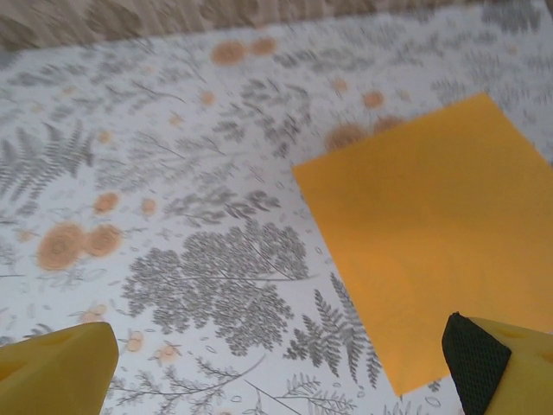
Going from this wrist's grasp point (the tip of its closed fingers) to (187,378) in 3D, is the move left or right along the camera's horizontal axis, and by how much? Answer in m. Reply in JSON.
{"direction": "left", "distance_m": 0.070}

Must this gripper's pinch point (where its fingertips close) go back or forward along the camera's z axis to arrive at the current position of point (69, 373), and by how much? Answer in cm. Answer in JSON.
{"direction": "back", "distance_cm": 1.9}

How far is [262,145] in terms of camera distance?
32.4 centimetres

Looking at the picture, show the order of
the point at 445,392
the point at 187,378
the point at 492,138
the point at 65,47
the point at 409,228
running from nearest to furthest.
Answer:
the point at 445,392 → the point at 187,378 → the point at 409,228 → the point at 492,138 → the point at 65,47

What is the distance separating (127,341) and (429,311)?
23.3 centimetres

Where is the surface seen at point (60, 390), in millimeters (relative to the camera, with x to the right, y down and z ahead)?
(-46, 39, 70)

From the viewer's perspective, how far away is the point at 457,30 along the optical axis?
353 millimetres

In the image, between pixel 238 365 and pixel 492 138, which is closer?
pixel 238 365

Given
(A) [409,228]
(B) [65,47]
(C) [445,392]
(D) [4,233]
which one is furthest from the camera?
(B) [65,47]

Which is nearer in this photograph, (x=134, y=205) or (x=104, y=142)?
(x=134, y=205)

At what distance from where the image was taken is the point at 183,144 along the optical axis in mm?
337

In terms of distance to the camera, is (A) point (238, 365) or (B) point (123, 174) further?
(B) point (123, 174)

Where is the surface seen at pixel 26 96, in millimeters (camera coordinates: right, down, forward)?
(-302, -132, 399)

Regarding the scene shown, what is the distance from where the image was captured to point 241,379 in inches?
9.59

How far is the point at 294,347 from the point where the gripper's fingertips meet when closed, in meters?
0.169

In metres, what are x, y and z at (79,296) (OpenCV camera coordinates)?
(-0.172, 0.077, 0.287)

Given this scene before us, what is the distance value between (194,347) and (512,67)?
385mm

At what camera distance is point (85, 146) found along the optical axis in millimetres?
354

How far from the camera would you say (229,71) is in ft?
1.215

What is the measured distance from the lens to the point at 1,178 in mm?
352

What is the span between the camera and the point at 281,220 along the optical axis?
29.1 centimetres

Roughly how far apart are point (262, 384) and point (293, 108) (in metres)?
0.247

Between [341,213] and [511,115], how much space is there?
0.600 ft

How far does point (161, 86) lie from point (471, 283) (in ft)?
1.174

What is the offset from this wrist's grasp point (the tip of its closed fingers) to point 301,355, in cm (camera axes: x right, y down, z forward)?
(1.5, 7.2, 15.2)

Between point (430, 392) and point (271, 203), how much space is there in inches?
7.20

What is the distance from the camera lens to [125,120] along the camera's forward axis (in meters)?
0.361
